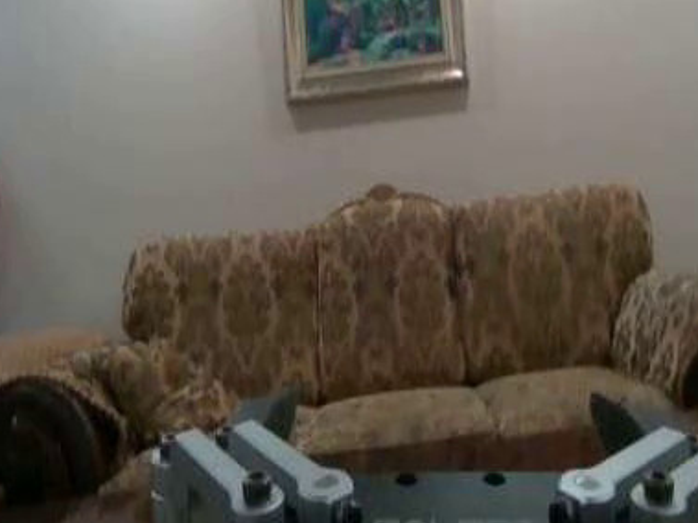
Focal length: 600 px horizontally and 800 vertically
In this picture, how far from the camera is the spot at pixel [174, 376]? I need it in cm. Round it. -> Estimated at 197 centimetres.
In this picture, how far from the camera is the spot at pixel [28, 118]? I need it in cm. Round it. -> Estimated at 268 centimetres.
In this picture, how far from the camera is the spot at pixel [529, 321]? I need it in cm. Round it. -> Estimated at 212 centimetres.
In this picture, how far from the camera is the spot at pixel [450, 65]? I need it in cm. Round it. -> Estimated at 251 centimetres.
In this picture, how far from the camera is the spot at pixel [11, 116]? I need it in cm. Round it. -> Estimated at 268 centimetres.
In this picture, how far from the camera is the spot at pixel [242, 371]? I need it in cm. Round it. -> Estimated at 221 centimetres.
